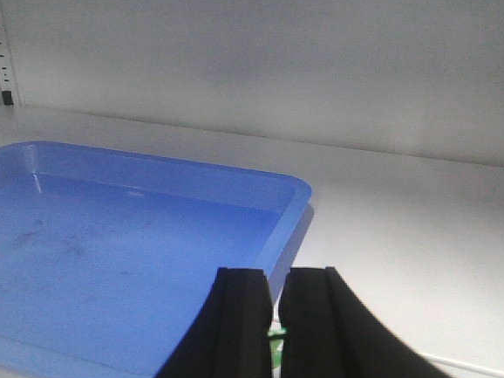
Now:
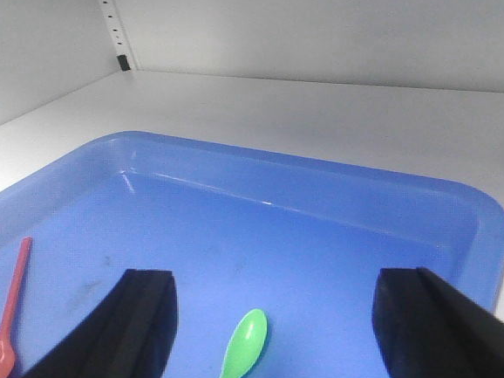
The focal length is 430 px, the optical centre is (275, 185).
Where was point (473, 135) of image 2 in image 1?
[297, 162]
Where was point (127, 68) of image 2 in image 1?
[10, 103]
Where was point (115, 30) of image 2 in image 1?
[4, 68]
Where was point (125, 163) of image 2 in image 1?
[35, 165]
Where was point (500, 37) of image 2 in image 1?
[314, 107]
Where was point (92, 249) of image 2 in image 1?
[21, 217]
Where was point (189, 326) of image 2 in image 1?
[116, 251]
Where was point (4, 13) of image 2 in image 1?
out of view
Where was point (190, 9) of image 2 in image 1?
[86, 60]
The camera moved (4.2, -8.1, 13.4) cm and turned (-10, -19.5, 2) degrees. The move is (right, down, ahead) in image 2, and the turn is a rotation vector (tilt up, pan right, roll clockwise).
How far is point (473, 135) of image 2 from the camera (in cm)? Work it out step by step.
In image 1: (297, 162)
Lens distortion: small
Corrected for the turn = (297, 162) rotated by (10, 19.5, -2) degrees = (453, 76)
Parallax in y = 76 - 135 = -59 px
Pixels from centre = 76 - 185 = -109 px
Depth = (focal length * move down - pixels from centre * move ahead) / parallax = (430 * (-8.1) - (-109) * 13.4) / (-59) = (-3483 - (-1460.6)) / (-59) = -2022.4 / (-59) = 34.3 cm
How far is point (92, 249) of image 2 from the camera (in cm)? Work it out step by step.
In image 1: (21, 217)
Lens distortion: small
Corrected for the turn = (21, 217) rotated by (10, 19.5, -2) degrees = (191, 147)
Parallax in y = 147 - 249 = -102 px
Pixels from centre = 147 - 185 = -38 px
Depth = (focal length * move down - pixels from centre * move ahead) / parallax = (430 * (-8.1) - (-38) * 13.4) / (-102) = (-3483 - (-509.2)) / (-102) = -2973.8 / (-102) = 29.2 cm
